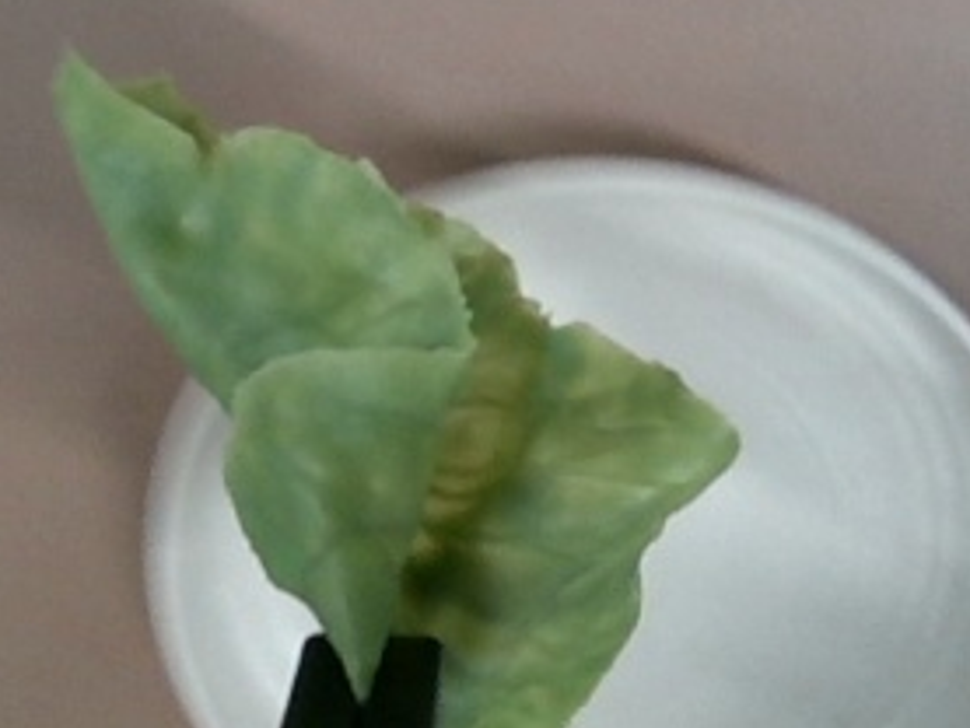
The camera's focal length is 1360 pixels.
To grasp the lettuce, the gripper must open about four centimetres.
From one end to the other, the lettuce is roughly eight centimetres.
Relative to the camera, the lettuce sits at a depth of sixteen centimetres.
